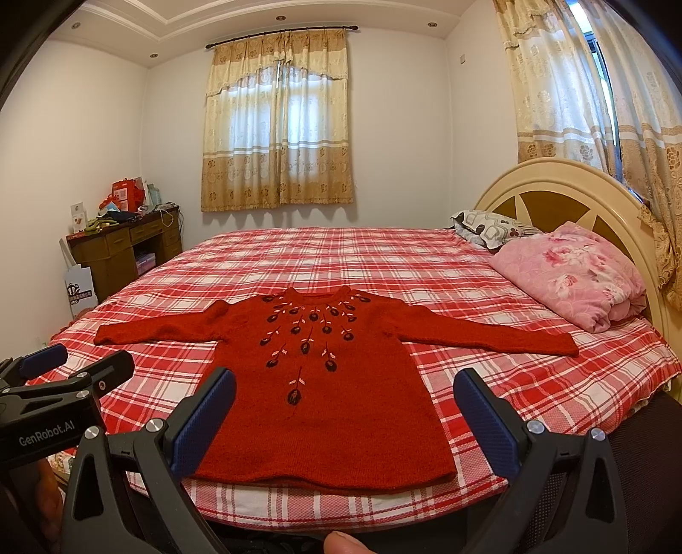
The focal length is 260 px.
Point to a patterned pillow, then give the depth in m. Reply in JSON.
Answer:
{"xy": [490, 225], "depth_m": 1.155}

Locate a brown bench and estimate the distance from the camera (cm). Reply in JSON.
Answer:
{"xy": [124, 243], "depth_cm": 155.8}

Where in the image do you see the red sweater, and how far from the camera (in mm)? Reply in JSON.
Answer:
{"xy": [325, 397], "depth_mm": 350}

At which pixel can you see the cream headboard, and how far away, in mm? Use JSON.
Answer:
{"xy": [553, 183], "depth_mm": 947}

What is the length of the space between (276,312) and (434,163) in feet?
7.918

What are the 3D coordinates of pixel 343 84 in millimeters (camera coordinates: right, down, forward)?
(-5, -2044, 1951)

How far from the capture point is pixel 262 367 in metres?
0.404

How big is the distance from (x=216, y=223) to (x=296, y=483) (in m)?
2.756

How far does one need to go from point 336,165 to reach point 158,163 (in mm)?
2038

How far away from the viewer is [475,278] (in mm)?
806

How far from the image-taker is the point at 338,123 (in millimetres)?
2125

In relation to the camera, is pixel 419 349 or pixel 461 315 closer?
pixel 419 349

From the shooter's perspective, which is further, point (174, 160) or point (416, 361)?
point (174, 160)

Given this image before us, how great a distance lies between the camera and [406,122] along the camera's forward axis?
2.135 metres

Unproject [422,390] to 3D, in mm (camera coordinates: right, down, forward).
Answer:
(114, 141, 356)

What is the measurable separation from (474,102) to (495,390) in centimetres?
232.9

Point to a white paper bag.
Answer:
[79,290]

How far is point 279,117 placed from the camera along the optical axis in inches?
81.09

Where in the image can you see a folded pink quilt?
(571, 278)

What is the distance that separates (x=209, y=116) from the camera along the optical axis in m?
1.982

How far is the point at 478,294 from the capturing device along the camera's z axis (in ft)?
2.287

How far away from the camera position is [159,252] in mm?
2162

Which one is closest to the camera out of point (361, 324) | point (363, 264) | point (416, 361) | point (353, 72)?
point (416, 361)
